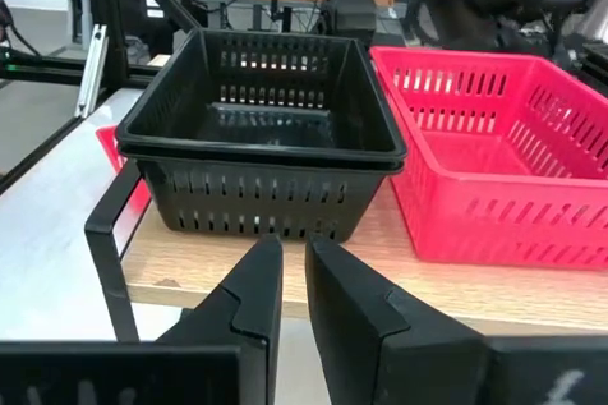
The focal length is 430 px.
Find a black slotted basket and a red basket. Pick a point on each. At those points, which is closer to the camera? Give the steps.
Black slotted basket: pixel (212, 116), depth: about 29.2 cm
Red basket: pixel (530, 188), depth: about 15.9 cm
Compare the depths: 15.9 < 29.2
Closer: red basket
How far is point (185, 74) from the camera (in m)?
0.244
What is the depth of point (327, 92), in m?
0.292
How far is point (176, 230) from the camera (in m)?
0.202
